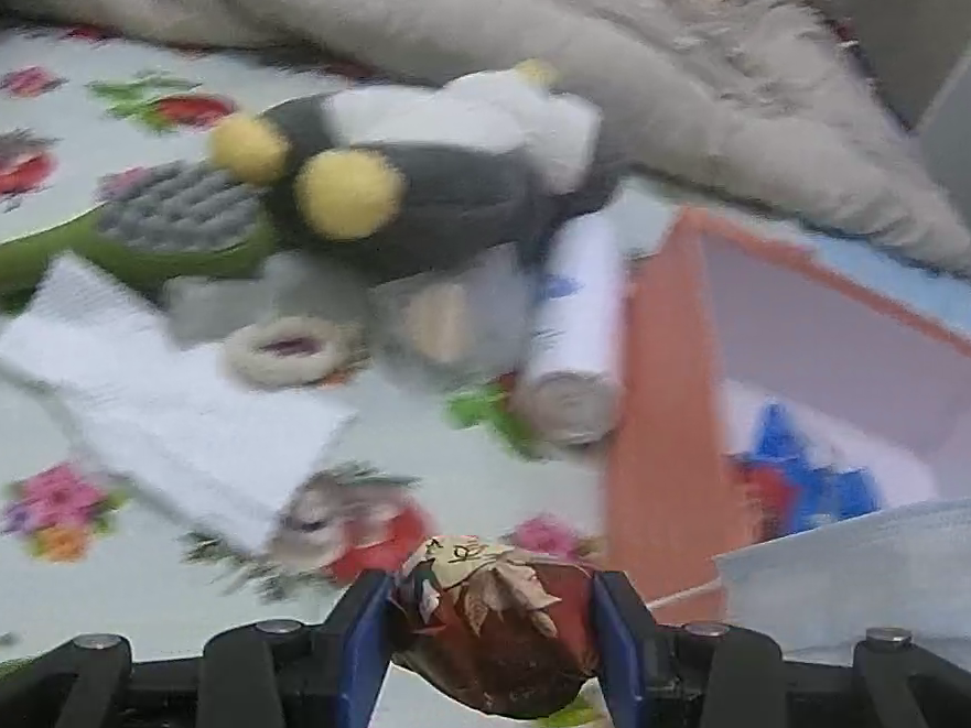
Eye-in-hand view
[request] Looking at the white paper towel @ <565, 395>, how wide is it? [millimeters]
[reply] About 55 mm across.
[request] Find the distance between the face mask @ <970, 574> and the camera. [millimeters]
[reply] Its depth is about 179 mm.
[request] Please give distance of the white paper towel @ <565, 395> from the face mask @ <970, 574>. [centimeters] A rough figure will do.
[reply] 32 cm or so.
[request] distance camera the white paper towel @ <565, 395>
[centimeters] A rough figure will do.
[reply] Estimated at 48 cm.
